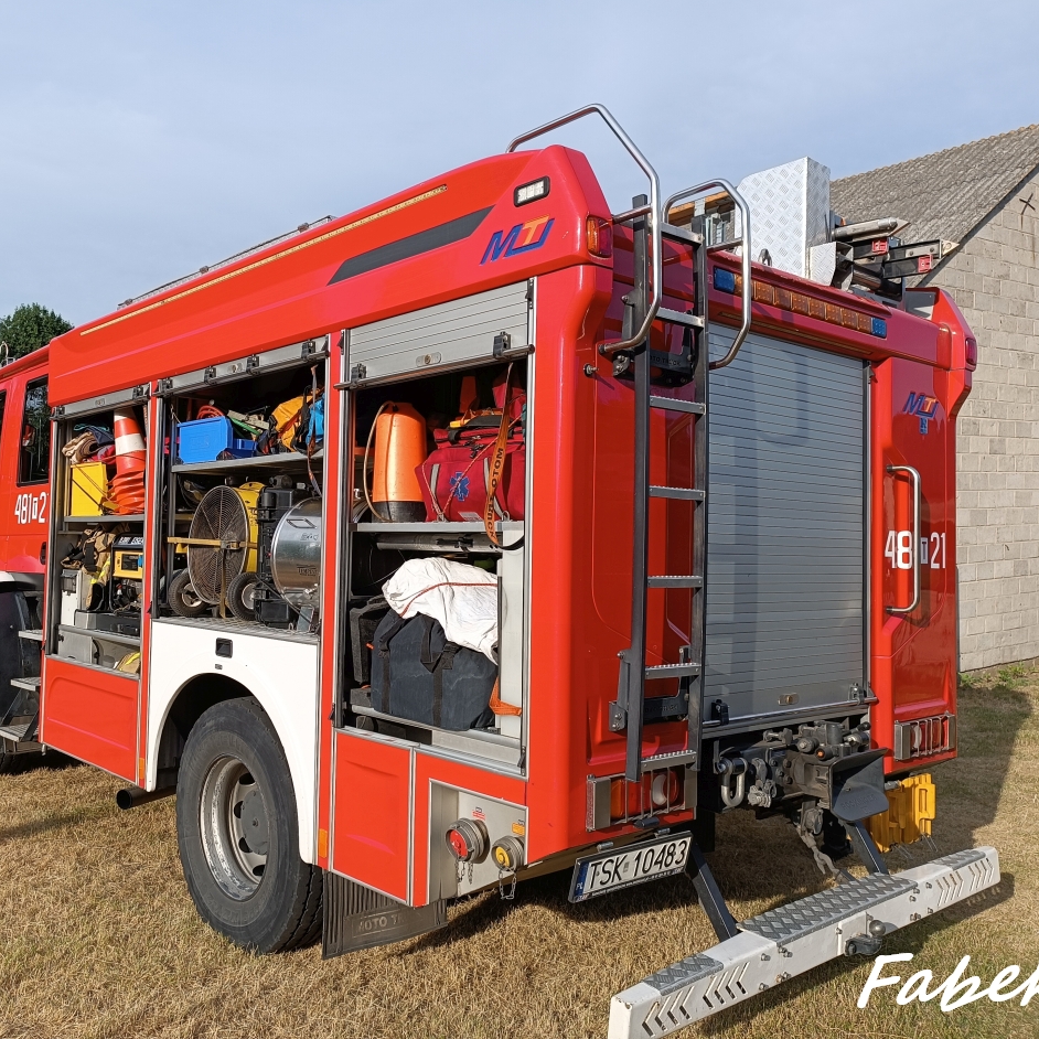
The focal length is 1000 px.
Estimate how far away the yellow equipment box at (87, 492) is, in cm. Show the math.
Edge pixels: (87, 461), (87, 516)
True size ≈ 30.8 cm
Size in pixels = 516 − 461 = 55 px
Distance = focal length × true size ÷ size in pixels = 1000 × 30.8 ÷ 55 = 560.0 cm
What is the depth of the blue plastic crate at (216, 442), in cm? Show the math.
Edge pixels: (177, 453), (256, 444)
True size ≈ 36.7 cm
Size in pixels = √((256 − 177)² + (453 − 444)²) = 80 px
Distance = focal length × true size ÷ size in pixels = 1000 × 36.7 ÷ 80 = 458.8 cm
